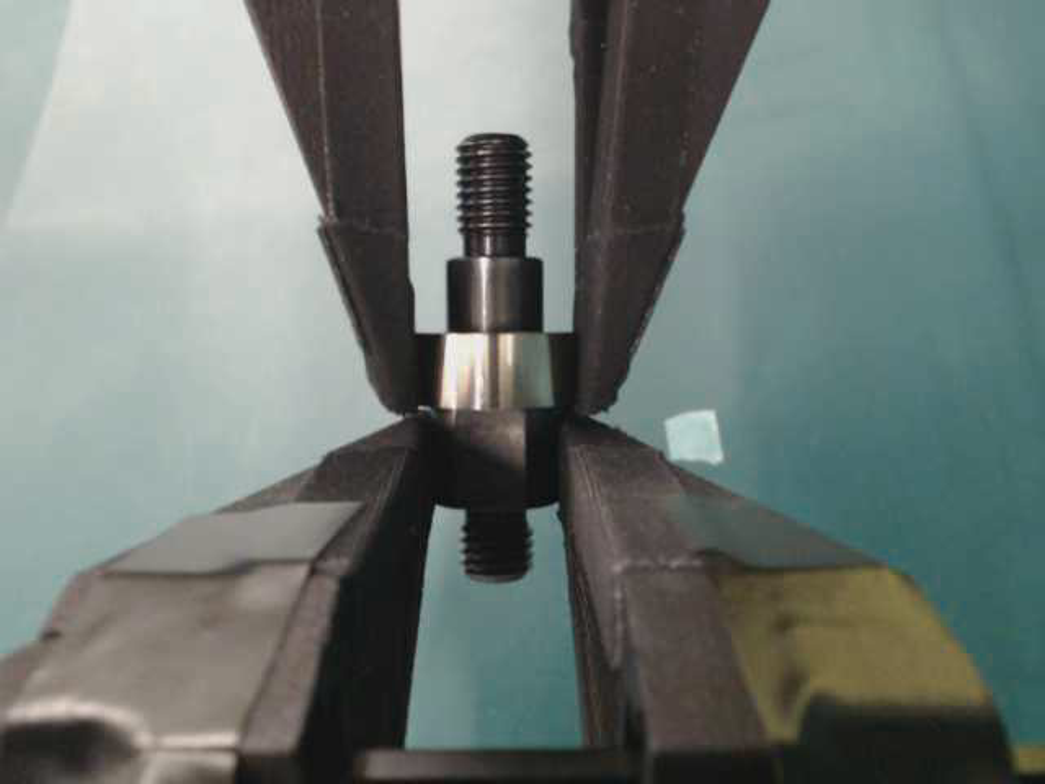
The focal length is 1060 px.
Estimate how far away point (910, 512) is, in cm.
22.0
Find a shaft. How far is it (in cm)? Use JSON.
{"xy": [495, 195], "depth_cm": 15.3}
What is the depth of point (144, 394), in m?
0.262
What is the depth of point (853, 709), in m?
0.064
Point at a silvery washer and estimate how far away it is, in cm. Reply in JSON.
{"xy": [489, 371], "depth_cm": 14.9}
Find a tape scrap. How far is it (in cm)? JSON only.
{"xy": [696, 435], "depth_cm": 23.4}
